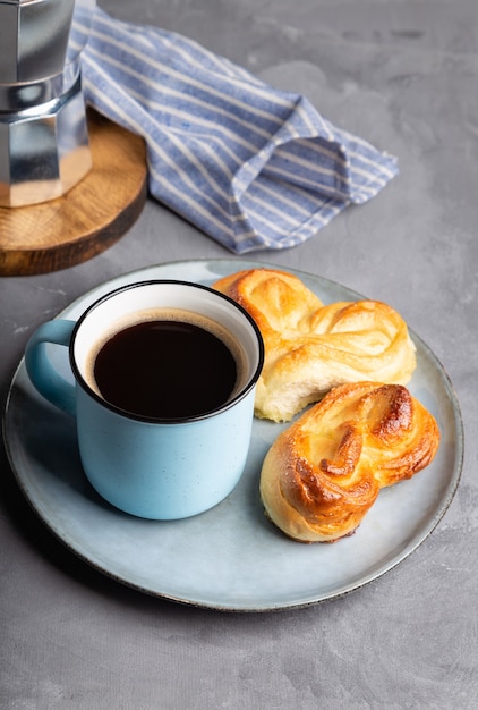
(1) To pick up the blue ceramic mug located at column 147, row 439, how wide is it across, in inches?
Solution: approximately 3.5 inches
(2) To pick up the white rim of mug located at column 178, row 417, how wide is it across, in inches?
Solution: approximately 3.2 inches
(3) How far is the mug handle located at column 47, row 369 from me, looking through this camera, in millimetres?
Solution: approximately 719 millimetres
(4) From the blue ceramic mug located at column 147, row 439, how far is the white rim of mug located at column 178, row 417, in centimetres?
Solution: approximately 1.6 centimetres
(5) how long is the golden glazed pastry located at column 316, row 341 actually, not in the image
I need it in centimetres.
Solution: approximately 10.6 centimetres
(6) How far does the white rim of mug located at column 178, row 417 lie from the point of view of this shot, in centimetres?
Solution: approximately 66.8 centimetres
